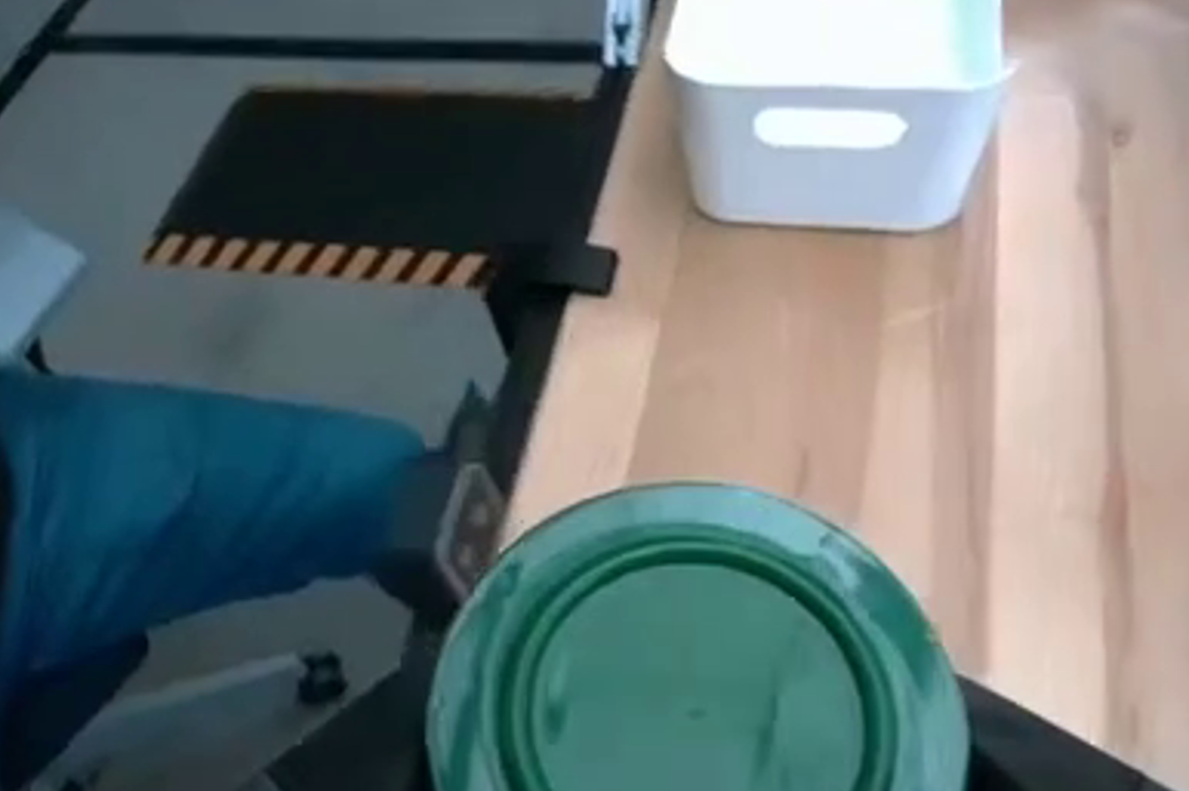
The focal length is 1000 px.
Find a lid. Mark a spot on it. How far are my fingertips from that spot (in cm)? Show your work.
Where the fingertips would meet: pixel (674, 686), depth ≈ 10.9 cm
Lid: pixel (697, 718), depth ≈ 7.8 cm
Forward = object depth − fingertip depth = 7.8 − 10.9 = -3.1 cm
Right of the fingertips ≈ -0.1 cm
Down from the fingertips ≈ -0.3 cm
Total distance = √(forward² + right² + down²) = √((-3.1)² + (-0.1)² + (-0.3)²) = 3.1 cm
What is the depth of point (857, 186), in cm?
42.6
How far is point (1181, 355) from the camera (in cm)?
39.4
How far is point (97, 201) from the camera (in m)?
1.799
